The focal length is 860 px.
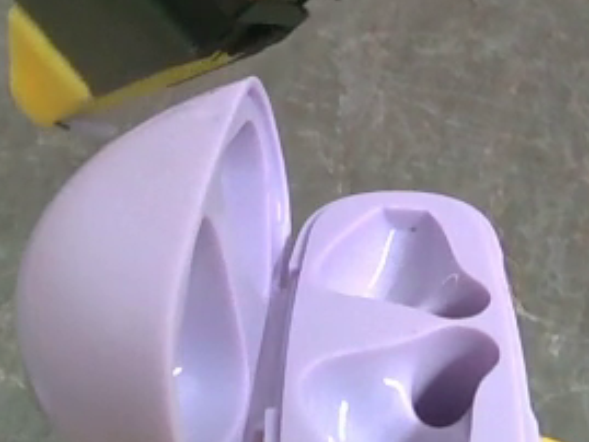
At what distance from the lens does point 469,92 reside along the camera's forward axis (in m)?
0.534

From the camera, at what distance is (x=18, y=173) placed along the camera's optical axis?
0.454 m

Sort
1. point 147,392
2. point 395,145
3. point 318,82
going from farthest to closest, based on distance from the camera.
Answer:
point 318,82 → point 395,145 → point 147,392

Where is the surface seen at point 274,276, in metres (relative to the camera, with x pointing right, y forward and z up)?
(-0.002, 0.084, -0.005)

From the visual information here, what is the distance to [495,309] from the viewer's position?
73mm

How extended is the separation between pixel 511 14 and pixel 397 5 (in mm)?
85

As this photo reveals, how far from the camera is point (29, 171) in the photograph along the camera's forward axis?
0.456 meters

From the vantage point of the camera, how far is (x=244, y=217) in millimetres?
81

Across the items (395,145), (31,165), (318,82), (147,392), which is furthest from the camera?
(318,82)

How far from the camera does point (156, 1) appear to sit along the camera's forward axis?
0.788 ft

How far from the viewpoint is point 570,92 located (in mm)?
542

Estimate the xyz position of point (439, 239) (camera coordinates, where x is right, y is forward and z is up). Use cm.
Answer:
(1.4, 8.5, -0.2)

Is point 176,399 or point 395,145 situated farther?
point 395,145

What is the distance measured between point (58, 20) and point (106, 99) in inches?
1.03

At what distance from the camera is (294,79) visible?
0.529 meters

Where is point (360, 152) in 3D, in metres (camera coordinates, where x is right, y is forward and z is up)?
(0.038, 0.485, 0.039)

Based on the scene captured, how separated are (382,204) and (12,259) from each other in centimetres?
35.5

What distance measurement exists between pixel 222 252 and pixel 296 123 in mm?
433

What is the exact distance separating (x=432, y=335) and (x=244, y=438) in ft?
0.056

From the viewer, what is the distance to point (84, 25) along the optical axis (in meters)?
0.248

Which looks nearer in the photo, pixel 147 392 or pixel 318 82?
pixel 147 392

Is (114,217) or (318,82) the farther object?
(318,82)

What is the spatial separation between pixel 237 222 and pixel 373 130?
426mm
